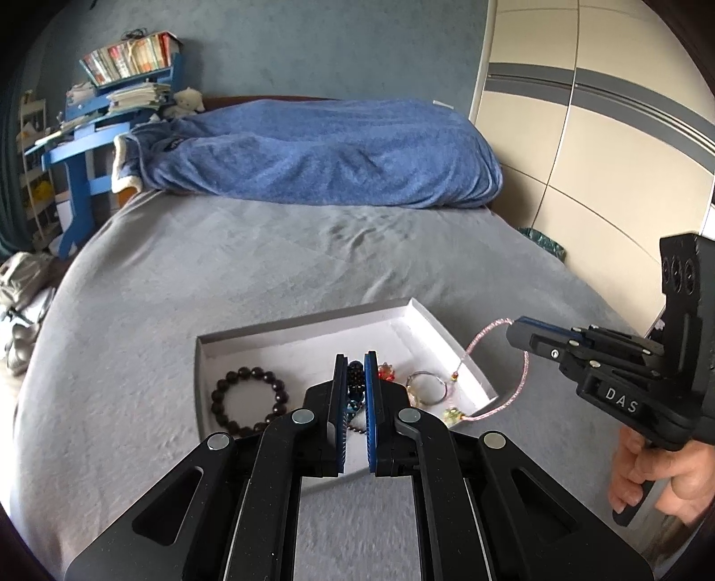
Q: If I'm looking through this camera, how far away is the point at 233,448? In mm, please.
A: I'd estimate 60 mm.
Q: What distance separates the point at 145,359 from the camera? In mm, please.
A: Maybe 264 mm.
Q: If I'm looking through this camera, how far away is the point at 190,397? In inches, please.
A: The depth is 9.7 in.
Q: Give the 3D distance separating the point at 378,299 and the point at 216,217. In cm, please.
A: Approximately 47.1 cm.
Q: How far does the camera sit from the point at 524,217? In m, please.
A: Around 1.365 m.
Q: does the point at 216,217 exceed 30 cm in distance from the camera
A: yes
